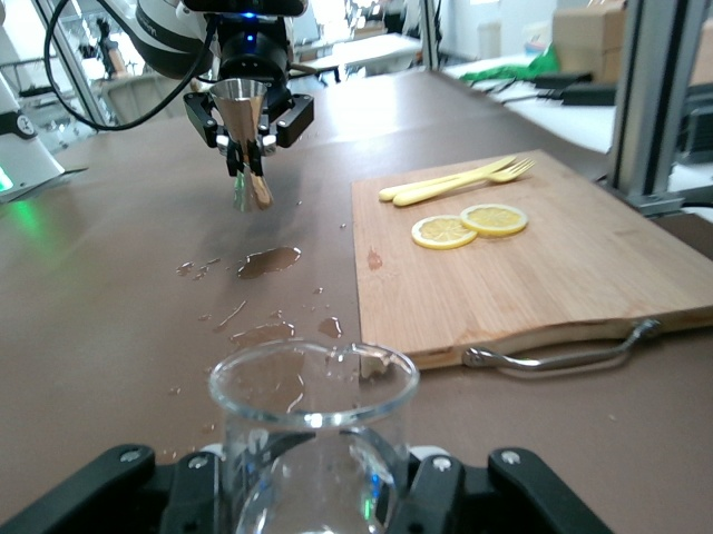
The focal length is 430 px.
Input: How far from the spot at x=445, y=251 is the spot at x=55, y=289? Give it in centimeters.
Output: 41.5 cm.
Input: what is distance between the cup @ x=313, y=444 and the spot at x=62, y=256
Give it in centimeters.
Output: 57.3 cm.
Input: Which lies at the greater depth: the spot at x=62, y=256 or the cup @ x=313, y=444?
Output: The spot at x=62, y=256.
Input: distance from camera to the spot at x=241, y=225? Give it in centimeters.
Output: 52.8 cm.
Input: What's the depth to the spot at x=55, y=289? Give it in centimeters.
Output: 46.2 cm.
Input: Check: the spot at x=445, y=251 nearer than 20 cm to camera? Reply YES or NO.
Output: NO.
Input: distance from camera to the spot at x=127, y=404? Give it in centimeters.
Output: 28.8 cm.
